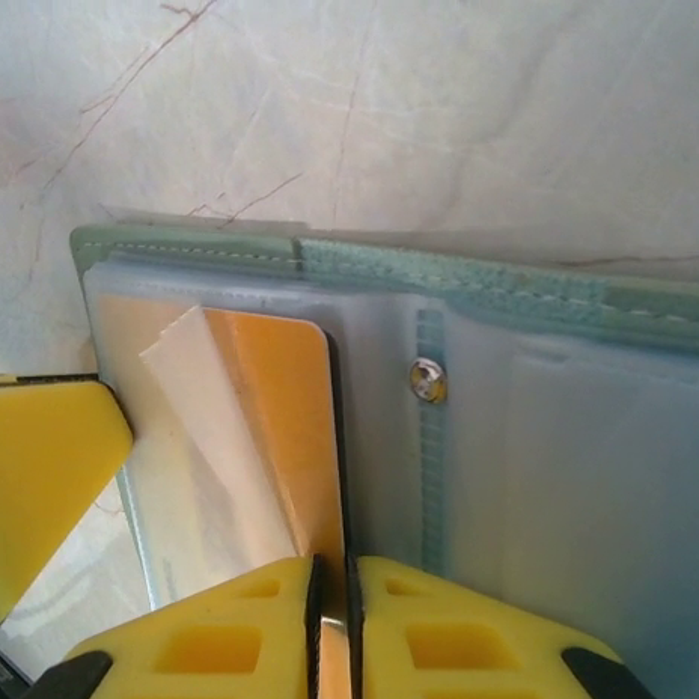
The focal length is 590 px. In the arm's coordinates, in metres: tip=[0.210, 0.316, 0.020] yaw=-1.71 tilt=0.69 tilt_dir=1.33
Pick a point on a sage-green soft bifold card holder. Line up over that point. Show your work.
Sage-green soft bifold card holder: at (604, 475)
Going straight down, the gripper lands at: (333, 587)
Error right in the picture ≈ 0.035 m
Error up in the picture ≈ 0.033 m
Picture right, in the arm's axes = (cos(yaw), sin(yaw)) = (cos(-1.71), sin(-1.71)) = (-0.139, -0.990)
Picture up, in the arm's axes = (-sin(yaw), cos(yaw)) = (0.990, -0.139)
Move = error right × picture right + error up × picture up = 0.035 × (-0.139, -0.990) + 0.033 × (0.990, -0.139) = (0.028, -0.039) m
Target = tip + move = (0.210, 0.316) + (0.028, -0.039) = (0.238, 0.277) m
Length of the move = √(0.028² + (-0.039)²) = 0.048 m
Already lined up (within 0.02 m)? 0.048 ≥ 0.02, so no
